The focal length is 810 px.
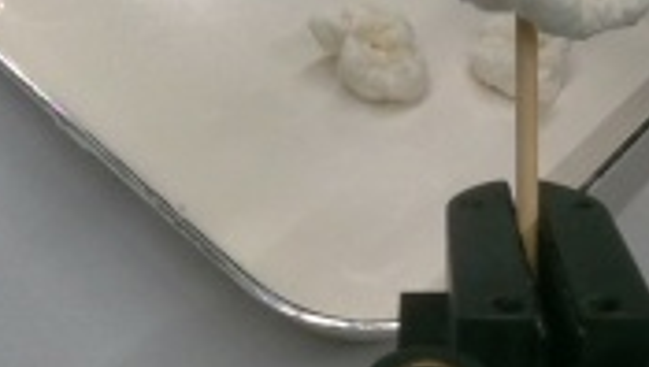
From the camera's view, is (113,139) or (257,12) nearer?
(113,139)

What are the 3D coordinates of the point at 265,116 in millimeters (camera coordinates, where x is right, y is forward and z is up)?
(-12, 181, 15)

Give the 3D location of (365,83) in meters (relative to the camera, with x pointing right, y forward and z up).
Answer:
(0.010, 0.179, 0.022)

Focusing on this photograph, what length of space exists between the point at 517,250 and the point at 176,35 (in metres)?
0.132

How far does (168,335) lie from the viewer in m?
0.150

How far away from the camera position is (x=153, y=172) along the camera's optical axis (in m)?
0.170

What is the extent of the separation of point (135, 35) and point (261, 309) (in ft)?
0.254

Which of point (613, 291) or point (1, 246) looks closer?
point (613, 291)

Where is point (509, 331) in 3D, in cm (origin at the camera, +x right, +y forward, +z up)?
(1.7, 7.2, -1.4)

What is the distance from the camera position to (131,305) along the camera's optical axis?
6.03 inches

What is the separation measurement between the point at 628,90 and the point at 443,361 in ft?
0.472

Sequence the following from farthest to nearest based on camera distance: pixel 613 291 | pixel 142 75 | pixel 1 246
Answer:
pixel 142 75 → pixel 1 246 → pixel 613 291

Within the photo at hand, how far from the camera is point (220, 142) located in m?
0.175

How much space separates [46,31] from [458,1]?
3.89 inches

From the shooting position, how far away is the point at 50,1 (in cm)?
19.9

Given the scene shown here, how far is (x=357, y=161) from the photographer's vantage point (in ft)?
0.571

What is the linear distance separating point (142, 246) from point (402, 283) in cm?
5.1

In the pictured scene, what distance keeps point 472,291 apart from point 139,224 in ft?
0.332

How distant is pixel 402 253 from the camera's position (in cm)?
16.0

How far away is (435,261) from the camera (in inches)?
6.27

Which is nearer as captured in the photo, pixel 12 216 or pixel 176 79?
pixel 12 216

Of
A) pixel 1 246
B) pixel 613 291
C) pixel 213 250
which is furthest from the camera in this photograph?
pixel 1 246

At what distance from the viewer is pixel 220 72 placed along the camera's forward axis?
188mm
